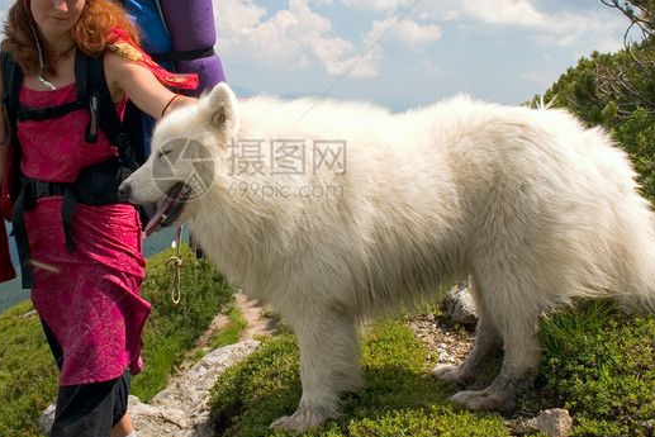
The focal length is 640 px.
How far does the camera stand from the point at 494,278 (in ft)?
16.1

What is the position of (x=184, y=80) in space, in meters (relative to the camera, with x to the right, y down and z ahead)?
(-1.04, -1.01, 4.49)

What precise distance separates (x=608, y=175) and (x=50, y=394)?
9761 millimetres

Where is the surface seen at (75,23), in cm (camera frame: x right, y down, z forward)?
(-164, -127, 391)

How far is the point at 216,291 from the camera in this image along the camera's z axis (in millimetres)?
11549

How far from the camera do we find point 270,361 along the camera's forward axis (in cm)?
650

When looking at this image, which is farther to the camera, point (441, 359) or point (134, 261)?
point (441, 359)

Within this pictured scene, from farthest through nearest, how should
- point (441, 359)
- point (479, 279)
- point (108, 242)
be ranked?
point (441, 359), point (479, 279), point (108, 242)

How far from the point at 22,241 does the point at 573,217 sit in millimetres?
3860

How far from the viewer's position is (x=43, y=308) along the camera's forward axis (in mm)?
4396

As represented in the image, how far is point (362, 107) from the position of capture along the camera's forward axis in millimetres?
5247

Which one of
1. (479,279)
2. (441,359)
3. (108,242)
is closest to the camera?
(108,242)

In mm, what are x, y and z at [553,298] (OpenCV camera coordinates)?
(1622, 569, 4943)

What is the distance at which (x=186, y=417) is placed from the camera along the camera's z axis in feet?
22.6

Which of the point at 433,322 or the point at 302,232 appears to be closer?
the point at 302,232

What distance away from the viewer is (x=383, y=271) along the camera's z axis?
16.3 ft

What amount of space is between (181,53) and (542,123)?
2766 mm

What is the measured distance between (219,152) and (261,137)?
1.08 ft

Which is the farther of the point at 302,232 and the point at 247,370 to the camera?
the point at 247,370

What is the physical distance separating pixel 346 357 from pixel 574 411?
162 centimetres

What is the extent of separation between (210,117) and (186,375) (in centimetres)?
466

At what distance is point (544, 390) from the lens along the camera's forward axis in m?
5.12

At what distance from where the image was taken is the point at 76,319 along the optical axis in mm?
4219
